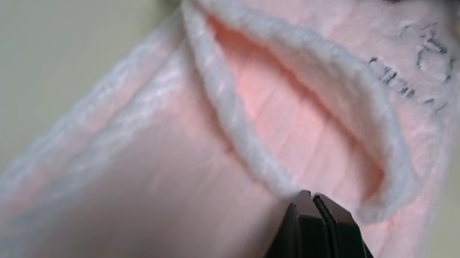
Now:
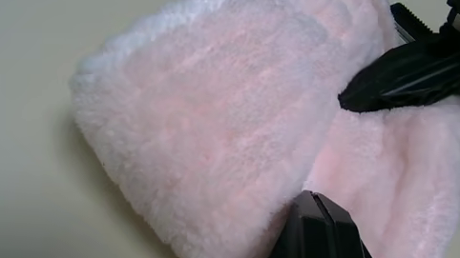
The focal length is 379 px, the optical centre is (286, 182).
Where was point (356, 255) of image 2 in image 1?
on the gripper
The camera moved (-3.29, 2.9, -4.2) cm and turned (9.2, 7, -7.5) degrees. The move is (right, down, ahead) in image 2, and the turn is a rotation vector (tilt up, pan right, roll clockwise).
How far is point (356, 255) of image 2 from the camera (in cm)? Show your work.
Match in image 1: it moves with the camera, so can't triangulate
Estimated depth ≈ 9.3 cm
